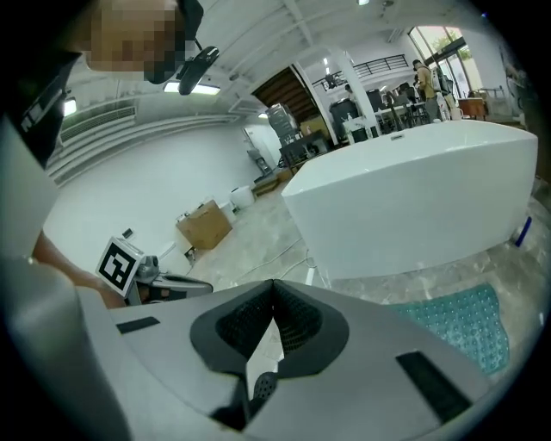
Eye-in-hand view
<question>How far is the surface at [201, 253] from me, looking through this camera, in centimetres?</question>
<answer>207.1</answer>
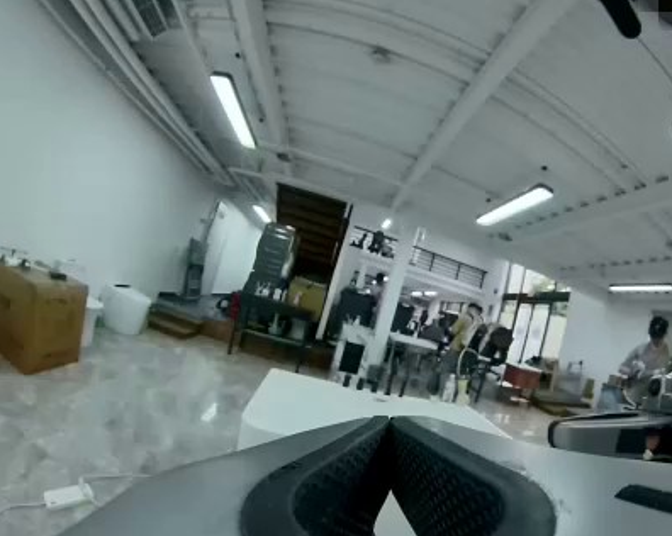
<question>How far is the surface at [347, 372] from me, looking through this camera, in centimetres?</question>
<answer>326.3</answer>
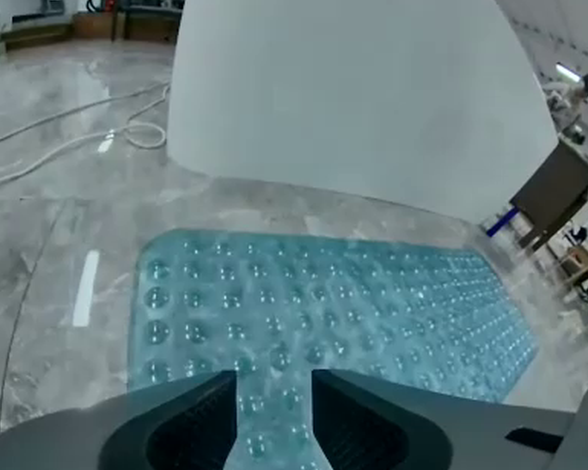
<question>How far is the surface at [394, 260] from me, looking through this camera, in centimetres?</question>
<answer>46.2</answer>
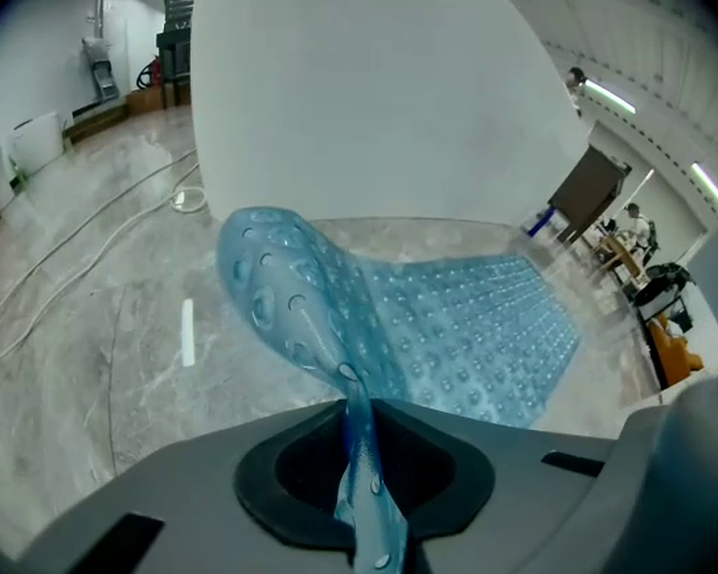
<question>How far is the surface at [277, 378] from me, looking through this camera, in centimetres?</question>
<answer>22.2</answer>
